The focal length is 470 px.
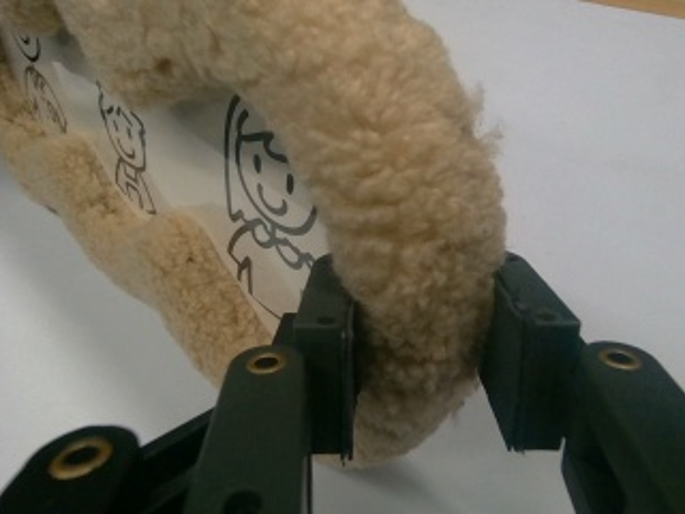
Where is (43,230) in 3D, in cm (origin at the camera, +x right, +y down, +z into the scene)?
(-14.1, -1.3, 23.0)

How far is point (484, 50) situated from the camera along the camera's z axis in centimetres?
31.9

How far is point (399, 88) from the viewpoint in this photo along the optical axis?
0.075 m

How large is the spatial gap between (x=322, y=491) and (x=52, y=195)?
0.526 ft

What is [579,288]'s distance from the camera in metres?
0.178

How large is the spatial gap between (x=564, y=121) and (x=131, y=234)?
0.745 ft

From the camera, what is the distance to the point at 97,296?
0.654 feet

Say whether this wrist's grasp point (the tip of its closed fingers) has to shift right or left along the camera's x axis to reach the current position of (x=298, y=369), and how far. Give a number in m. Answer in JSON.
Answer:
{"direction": "left", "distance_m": 0.023}

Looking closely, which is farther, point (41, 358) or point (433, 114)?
point (41, 358)

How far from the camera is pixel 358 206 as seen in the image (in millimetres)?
77

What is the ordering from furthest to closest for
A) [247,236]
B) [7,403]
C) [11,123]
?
[11,123] → [7,403] → [247,236]

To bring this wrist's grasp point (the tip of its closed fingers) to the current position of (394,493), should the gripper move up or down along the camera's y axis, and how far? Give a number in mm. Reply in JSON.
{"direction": "down", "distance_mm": 64}

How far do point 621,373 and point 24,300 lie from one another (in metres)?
0.220

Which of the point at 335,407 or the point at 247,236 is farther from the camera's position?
the point at 247,236

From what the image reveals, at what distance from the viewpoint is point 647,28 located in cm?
32.3

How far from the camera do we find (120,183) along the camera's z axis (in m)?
0.184

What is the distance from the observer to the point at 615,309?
0.170m

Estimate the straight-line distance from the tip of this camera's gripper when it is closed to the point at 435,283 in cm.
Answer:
3.2

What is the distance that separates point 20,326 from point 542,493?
200 millimetres

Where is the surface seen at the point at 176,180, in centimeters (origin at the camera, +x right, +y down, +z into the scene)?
(-5.2, -2.4, 15.1)

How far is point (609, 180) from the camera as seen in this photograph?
0.714 feet

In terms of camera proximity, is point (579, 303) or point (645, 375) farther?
point (579, 303)

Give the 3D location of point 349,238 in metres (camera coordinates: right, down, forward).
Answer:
(0.001, -0.003, 0.079)

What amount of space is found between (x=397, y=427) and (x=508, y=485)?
72mm

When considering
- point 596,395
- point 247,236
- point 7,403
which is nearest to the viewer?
point 596,395

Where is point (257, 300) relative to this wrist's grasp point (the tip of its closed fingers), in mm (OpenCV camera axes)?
(-42, 7, 30)
